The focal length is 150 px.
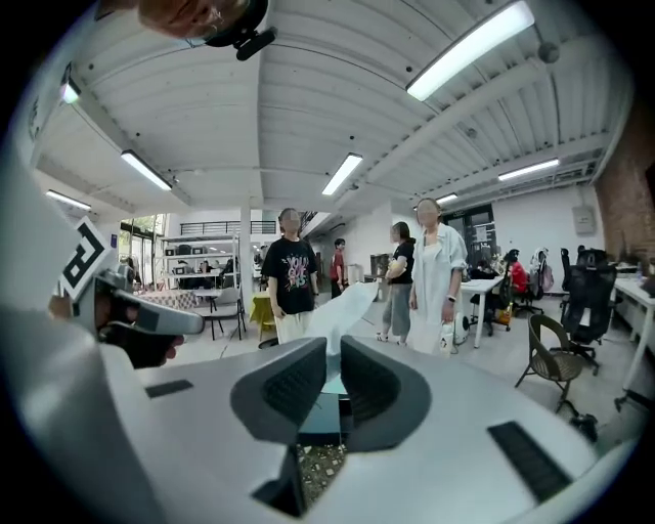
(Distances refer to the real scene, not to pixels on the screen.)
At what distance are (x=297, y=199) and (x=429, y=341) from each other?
409.7cm

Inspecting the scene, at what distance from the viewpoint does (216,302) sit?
2224 mm

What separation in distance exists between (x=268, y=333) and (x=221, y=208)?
3.33 metres

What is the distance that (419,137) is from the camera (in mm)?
1606

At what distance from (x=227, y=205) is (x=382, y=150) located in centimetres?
367.8

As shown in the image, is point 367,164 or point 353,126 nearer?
point 353,126

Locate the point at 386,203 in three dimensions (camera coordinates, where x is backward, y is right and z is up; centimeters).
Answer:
(-411.3, 156.3, 165.2)

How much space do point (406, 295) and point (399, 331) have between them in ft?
1.49

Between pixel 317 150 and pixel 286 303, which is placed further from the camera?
pixel 317 150

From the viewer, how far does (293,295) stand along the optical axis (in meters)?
1.17

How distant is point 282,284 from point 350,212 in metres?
3.83

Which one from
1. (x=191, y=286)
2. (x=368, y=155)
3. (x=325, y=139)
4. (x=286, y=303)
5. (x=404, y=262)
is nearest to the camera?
(x=286, y=303)

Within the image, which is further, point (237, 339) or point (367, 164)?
point (367, 164)

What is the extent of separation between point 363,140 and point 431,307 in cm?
231.6

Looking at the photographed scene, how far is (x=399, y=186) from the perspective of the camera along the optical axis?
3370mm

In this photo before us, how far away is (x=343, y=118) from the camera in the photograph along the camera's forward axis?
1497 millimetres

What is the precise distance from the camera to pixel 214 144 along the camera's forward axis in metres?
1.54

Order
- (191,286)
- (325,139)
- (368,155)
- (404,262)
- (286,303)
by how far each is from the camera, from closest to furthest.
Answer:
(286,303)
(404,262)
(325,139)
(368,155)
(191,286)

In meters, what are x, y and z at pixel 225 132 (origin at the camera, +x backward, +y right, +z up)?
(-1.392, -1.351, 1.642)

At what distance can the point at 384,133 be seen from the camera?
1.74 metres

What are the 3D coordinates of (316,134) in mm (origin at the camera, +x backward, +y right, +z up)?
(-1761, -202, 1733)

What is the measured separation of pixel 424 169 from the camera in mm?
2546

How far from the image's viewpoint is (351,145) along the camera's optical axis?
2.02 metres
